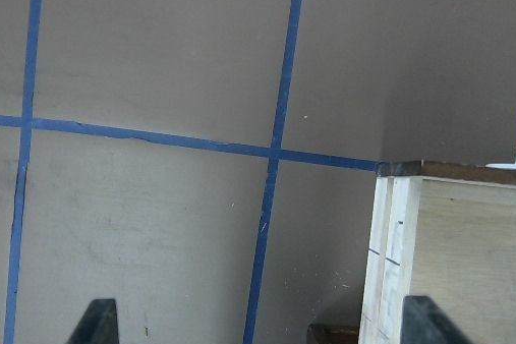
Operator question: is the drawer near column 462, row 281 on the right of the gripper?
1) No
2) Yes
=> 2
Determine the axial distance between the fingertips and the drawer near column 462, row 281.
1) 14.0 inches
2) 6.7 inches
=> 2
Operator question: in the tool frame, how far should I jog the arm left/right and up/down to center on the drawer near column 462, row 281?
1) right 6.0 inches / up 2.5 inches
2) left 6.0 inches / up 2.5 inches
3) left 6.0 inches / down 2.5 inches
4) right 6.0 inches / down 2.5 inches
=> 4
